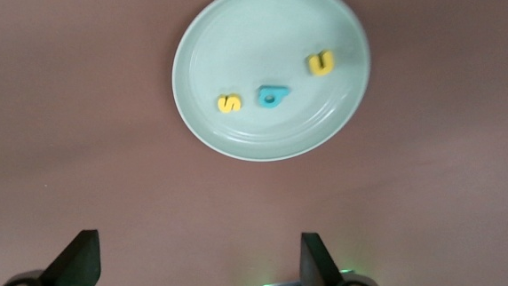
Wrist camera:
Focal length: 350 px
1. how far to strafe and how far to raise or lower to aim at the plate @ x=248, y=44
35 millimeters right / 109 millimeters up
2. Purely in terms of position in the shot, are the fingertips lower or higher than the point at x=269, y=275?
higher
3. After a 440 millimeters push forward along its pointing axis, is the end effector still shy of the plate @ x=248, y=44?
no
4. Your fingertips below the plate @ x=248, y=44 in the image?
yes
